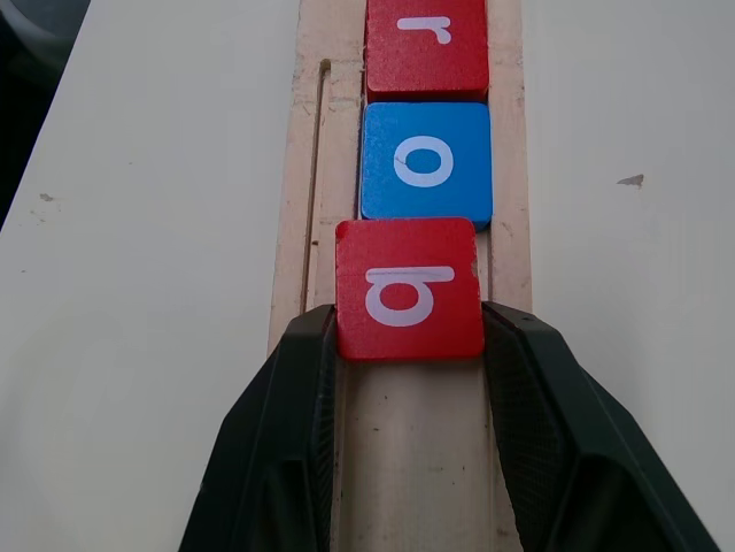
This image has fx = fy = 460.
how far is it the spot at pixel column 137, row 458 to the spot at pixel column 481, row 236
Options: 5 cm | 20 cm | 40 cm | 11 cm
11 cm
Please identify which of the spot at pixel column 523, row 492 and the spot at pixel column 190, row 307 is nearest the camera.
Options: the spot at pixel column 523, row 492 | the spot at pixel column 190, row 307
the spot at pixel column 523, row 492
Looking from the camera, how much further away is the spot at pixel column 526, row 190 than the spot at pixel column 420, row 267 (cm)? Roughly is fine.
2 cm.
Give me the depth of the spot at pixel column 481, row 236.
Options: 5 cm | 11 cm
11 cm
What's the range from the camera to the spot at pixel column 137, row 458?
Options: 6 cm | 12 cm
12 cm
